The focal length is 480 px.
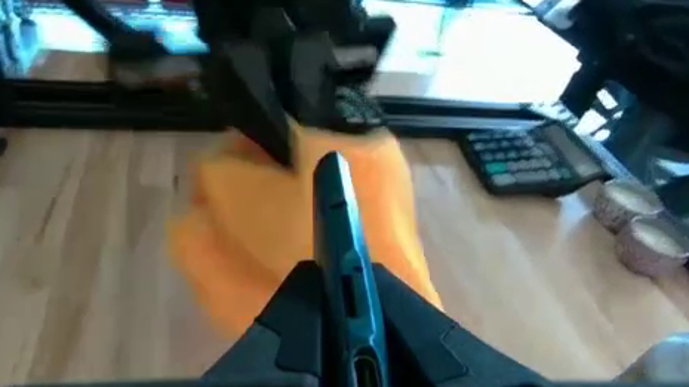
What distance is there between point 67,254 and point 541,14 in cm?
130.7

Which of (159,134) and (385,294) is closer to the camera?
(385,294)

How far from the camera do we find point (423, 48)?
3.192 m

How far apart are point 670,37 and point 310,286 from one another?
1.204 meters

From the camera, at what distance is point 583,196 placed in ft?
2.018

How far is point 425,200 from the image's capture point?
54.5 cm

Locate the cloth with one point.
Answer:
(261, 239)

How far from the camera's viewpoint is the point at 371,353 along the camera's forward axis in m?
0.073

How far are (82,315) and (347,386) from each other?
1.147 feet

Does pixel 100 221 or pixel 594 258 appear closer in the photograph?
pixel 100 221

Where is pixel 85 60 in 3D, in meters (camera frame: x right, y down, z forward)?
(-0.349, -0.180, 0.622)

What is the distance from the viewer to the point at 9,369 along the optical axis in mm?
306

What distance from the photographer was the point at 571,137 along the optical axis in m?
0.648

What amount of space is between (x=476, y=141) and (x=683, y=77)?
25.92 inches

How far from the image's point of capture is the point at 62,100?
0.534m

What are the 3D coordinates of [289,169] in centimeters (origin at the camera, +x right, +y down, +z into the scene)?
(-2.7, -1.1, 23.3)

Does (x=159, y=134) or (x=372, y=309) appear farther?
(x=159, y=134)

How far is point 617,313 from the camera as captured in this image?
0.473m
